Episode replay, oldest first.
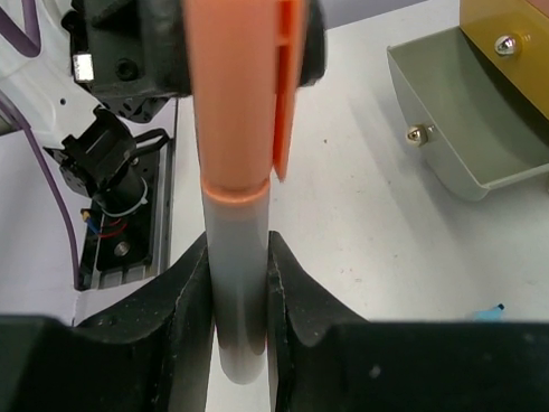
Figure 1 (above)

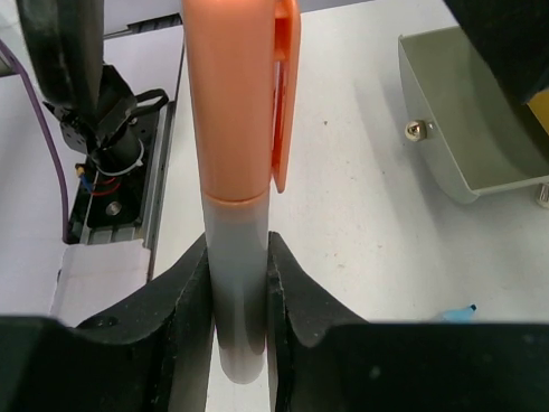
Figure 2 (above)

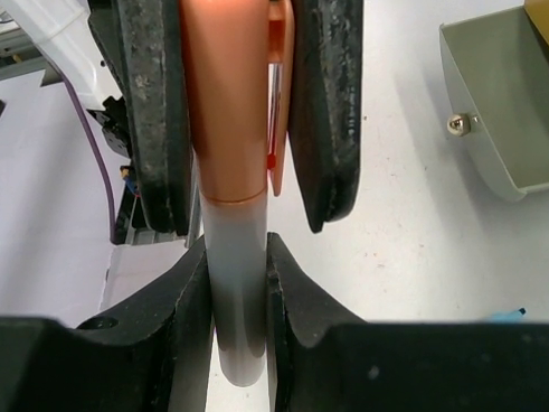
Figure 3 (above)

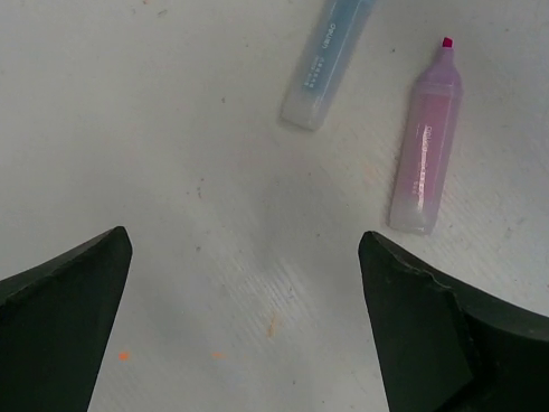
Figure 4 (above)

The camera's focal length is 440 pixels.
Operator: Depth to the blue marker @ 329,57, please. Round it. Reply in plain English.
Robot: Somewhere near 0.23 metres.
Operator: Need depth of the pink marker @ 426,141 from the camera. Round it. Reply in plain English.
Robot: It's about 0.23 metres away.
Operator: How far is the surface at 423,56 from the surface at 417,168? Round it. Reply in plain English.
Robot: roughly 0.06 metres
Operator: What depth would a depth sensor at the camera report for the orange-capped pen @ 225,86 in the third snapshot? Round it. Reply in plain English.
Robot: The orange-capped pen @ 225,86 in the third snapshot sits about 0.07 metres away.
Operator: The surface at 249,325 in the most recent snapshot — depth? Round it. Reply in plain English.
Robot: It's 0.26 metres away.
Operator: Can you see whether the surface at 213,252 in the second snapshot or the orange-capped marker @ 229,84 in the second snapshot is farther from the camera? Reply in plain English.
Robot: The surface at 213,252 in the second snapshot is further.
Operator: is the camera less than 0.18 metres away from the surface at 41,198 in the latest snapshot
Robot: No
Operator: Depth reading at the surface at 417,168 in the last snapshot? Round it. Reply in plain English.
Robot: Close to 0.23 metres.
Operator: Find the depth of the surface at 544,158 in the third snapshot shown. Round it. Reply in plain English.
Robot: The surface at 544,158 in the third snapshot shown sits about 0.43 metres away.
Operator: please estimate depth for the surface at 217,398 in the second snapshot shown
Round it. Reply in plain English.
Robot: Somewhere near 0.40 metres.
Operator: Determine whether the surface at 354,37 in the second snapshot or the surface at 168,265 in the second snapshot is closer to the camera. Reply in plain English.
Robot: the surface at 168,265 in the second snapshot
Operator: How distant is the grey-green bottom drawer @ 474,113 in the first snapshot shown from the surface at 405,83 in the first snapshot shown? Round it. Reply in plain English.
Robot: About 0.10 metres, straight-line.
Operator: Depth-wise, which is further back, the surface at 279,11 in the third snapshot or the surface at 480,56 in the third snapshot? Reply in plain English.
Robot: That would be the surface at 480,56 in the third snapshot.
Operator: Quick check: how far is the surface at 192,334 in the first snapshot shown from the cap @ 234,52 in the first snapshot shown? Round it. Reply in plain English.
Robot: 0.05 metres or so.
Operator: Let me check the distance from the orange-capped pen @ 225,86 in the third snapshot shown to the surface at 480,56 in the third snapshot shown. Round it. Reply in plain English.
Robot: Looks like 0.48 metres.
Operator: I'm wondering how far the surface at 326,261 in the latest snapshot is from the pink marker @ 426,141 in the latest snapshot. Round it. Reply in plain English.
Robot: It comes to 0.09 metres.
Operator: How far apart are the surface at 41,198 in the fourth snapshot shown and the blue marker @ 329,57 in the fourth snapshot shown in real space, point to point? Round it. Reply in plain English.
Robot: 0.20 metres or so.
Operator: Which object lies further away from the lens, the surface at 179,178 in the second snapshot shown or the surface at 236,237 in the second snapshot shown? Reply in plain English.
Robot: The surface at 179,178 in the second snapshot shown is the farther one.
